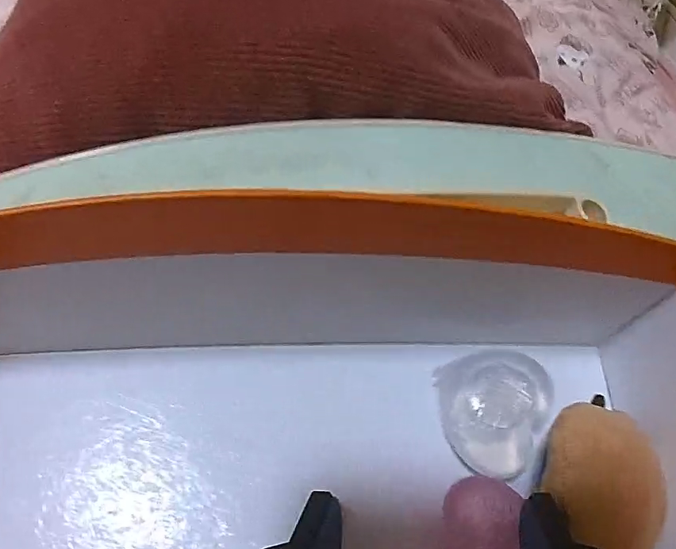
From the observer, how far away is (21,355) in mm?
135

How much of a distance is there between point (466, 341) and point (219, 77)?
0.14m

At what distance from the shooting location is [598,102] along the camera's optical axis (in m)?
0.47

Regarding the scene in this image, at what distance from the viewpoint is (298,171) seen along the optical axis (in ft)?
0.61

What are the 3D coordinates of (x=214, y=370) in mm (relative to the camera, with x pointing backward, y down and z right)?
(-138, 27, -37)

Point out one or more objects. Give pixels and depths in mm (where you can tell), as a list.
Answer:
- orange box (268, 224): 100 mm
- tan puff (601, 477)
- maroon cushion (238, 11): 183 mm
- clear round case (496, 407)

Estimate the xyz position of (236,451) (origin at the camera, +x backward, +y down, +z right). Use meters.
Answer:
(-0.128, 0.048, -0.029)

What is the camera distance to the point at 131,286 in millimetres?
114

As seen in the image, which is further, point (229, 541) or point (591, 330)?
point (591, 330)

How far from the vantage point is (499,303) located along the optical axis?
0.13 m

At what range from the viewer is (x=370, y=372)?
5.59 inches

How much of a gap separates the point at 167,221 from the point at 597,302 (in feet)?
0.38

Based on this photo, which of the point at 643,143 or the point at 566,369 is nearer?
the point at 566,369

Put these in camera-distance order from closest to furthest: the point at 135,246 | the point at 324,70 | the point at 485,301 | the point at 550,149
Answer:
1. the point at 135,246
2. the point at 485,301
3. the point at 324,70
4. the point at 550,149

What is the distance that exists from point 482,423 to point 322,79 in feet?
0.47

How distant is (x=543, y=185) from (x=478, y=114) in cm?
4.4

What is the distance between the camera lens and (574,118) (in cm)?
44.0

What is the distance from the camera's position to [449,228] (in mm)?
102
